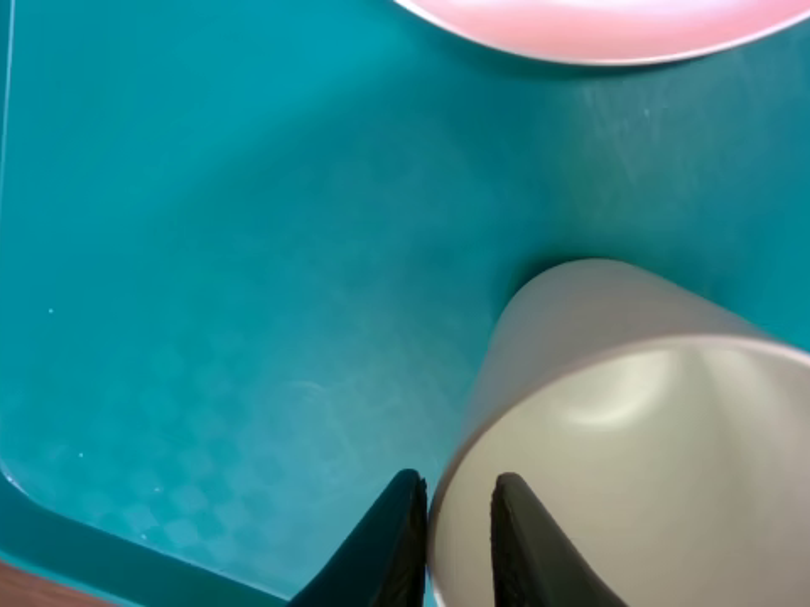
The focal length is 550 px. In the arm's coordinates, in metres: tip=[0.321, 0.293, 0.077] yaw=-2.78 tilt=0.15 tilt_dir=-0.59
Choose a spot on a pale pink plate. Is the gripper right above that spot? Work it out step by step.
Pale pink plate: pixel (598, 32)
Where the gripper would land: (479, 334)
Offset right in the picture ≈ 0.027 m
Offset up in the picture ≈ 0.084 m
Picture right, in the arm's axes = (cos(yaw), sin(yaw)) = (cos(-2.78), sin(-2.78)) = (-0.935, -0.354)
Picture up, in the arm's axes = (-sin(yaw), cos(yaw)) = (0.354, -0.935)
Move = offset right * picture right + offset up * picture up = 0.027 * (-0.935, -0.354) + 0.084 * (0.354, -0.935) = (0.004, -0.088) m
New position = tip + move = (0.321, 0.293) + (0.004, -0.088) = (0.325, 0.205) m
Length of the move = sqrt(0.004^2 + (-0.088)^2) = 0.088 m
Lined up (within 0.02 m)? 0.088 >= 0.02, so no
